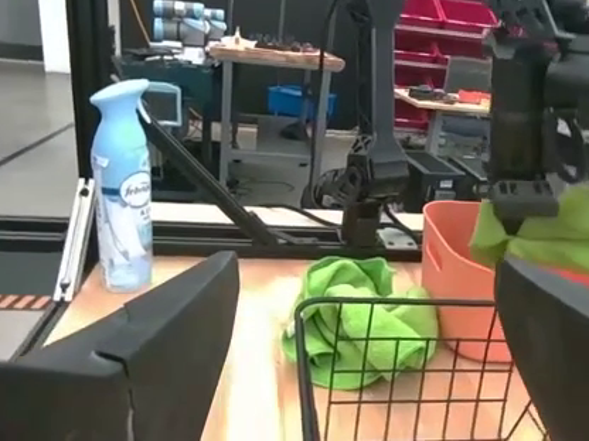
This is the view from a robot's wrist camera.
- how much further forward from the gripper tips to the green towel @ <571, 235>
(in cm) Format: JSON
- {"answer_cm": 27.9}
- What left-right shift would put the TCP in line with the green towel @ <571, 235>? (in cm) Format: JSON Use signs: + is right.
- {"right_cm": 21.1}
